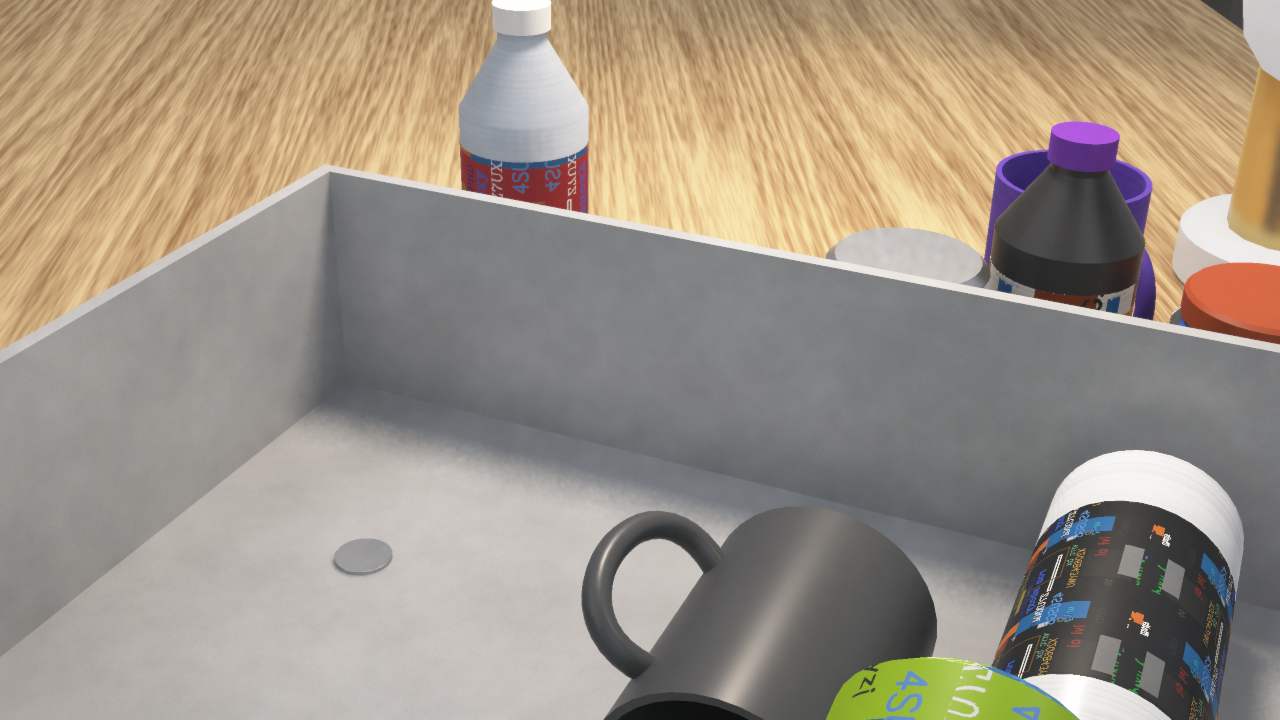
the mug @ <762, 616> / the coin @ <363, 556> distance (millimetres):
231
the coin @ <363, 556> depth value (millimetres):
663
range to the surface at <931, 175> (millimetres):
1083
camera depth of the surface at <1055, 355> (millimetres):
634
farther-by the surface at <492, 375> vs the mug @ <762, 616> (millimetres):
266
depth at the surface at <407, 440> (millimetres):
752
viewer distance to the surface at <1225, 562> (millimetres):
571
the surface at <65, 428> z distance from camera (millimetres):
611
